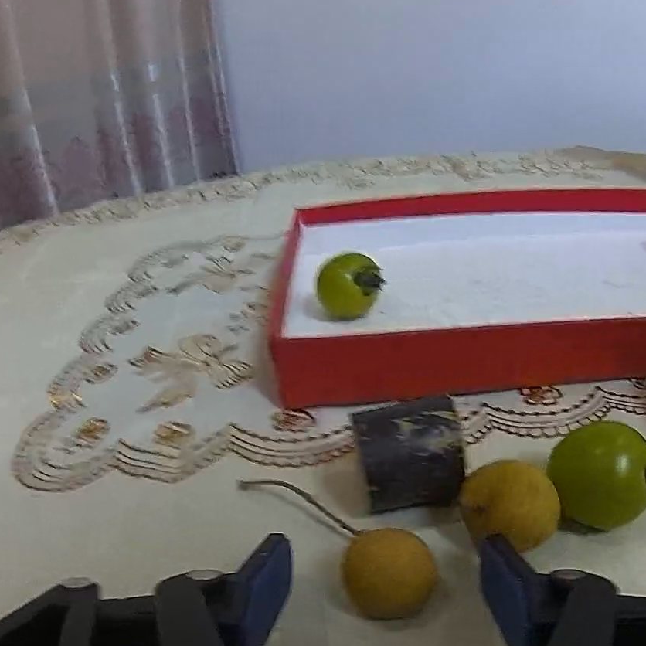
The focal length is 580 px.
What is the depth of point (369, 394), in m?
0.240
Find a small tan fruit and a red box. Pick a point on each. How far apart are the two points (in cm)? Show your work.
Small tan fruit: pixel (388, 572), depth ≈ 14.7 cm
Red box: pixel (545, 358), depth ≈ 23.3 cm
Difference across the image ≈ 9.1 cm
Depth difference = 23.3 - 14.7 = 8.6 cm
Straight-line distance = √(difference across the image² + depth difference²) = √(9.1² + 8.6²) = 12.5 cm
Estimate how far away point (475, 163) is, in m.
0.584
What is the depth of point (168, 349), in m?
0.292
